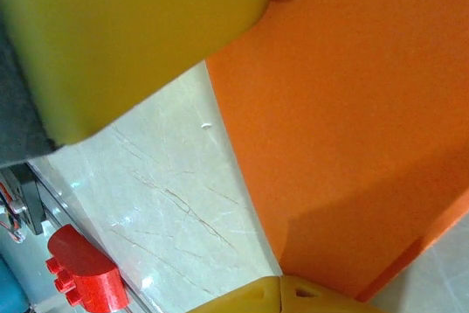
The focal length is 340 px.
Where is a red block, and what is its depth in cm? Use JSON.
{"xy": [88, 278], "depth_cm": 18.9}
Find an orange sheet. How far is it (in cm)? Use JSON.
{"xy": [387, 82], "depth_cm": 5.2}
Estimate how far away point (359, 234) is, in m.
0.07
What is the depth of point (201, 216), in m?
0.11
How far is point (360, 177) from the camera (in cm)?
6.2
